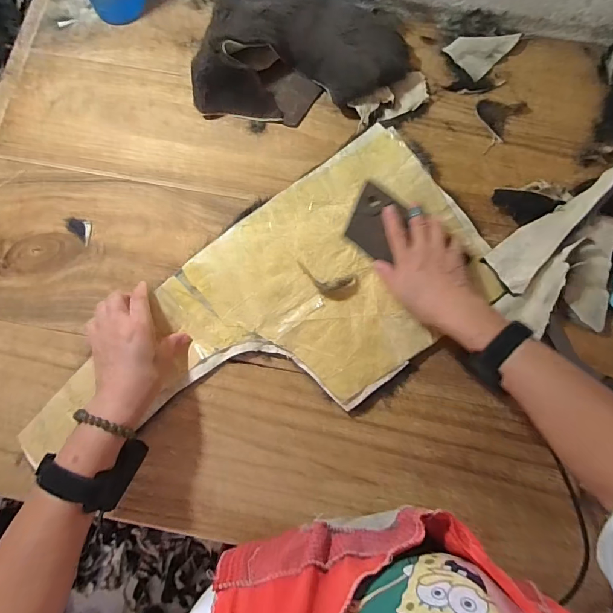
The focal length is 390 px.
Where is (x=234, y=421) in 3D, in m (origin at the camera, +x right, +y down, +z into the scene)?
(-0.090, 0.141, 0.494)

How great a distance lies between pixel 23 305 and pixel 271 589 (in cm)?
46.4

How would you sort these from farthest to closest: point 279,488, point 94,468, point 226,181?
1. point 226,181
2. point 279,488
3. point 94,468

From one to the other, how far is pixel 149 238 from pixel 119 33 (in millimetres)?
350

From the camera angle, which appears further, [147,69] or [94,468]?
[147,69]

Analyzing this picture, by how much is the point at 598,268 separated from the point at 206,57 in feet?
1.938

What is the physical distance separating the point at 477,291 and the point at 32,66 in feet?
2.443

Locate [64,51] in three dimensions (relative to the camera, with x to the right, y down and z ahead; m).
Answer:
(-0.378, -0.400, 0.567)

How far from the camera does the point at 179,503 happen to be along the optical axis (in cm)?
47.1

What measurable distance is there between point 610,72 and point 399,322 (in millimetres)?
488

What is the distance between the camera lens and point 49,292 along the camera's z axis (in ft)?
1.690

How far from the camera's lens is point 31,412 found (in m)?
0.486

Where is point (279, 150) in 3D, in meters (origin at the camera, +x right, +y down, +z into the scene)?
(-0.040, -0.230, 0.549)

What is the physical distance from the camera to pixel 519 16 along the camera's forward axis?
1.840ft

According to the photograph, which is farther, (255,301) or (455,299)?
(255,301)

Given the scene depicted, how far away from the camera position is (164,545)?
136.4 cm

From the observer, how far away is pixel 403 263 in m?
0.480

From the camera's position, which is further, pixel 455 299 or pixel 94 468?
pixel 455 299

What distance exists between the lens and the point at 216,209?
0.534m

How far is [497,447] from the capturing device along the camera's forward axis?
489mm

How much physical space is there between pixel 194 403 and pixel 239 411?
57 millimetres

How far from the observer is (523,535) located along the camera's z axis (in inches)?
18.66

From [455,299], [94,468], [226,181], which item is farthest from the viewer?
[226,181]
